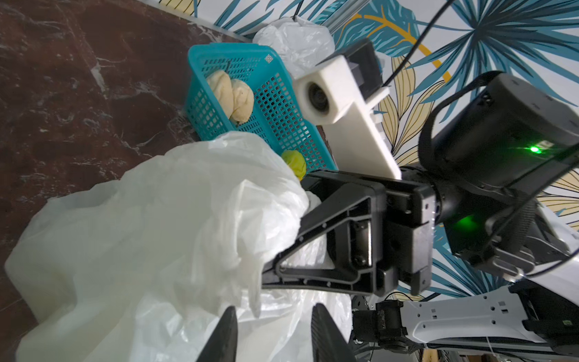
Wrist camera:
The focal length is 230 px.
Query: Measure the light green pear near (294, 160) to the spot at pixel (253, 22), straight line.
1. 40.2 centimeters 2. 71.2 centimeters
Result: 1
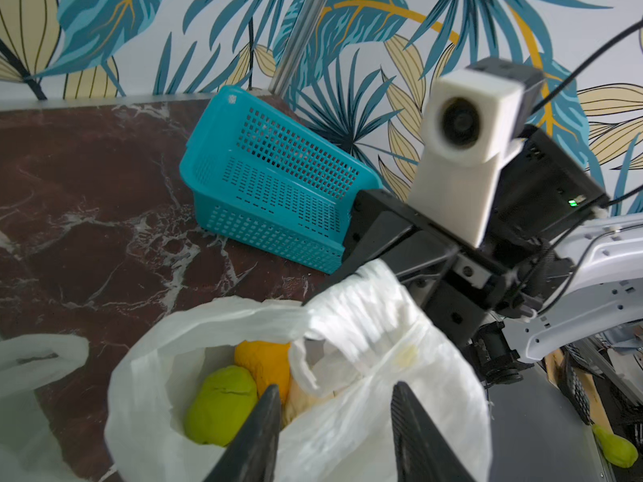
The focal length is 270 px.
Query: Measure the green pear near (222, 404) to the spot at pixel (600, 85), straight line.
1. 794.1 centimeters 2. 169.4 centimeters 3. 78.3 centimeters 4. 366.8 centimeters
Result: 3
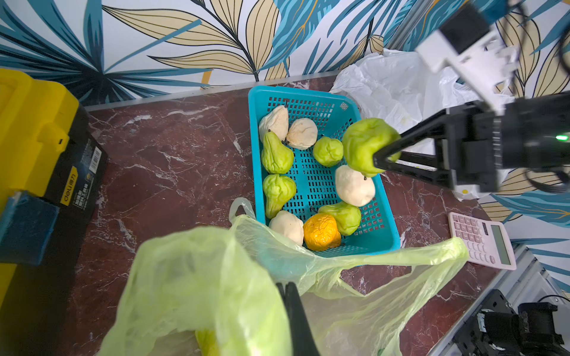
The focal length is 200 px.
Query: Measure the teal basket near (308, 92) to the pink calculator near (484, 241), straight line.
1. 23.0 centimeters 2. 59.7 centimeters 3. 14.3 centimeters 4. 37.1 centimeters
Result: 2
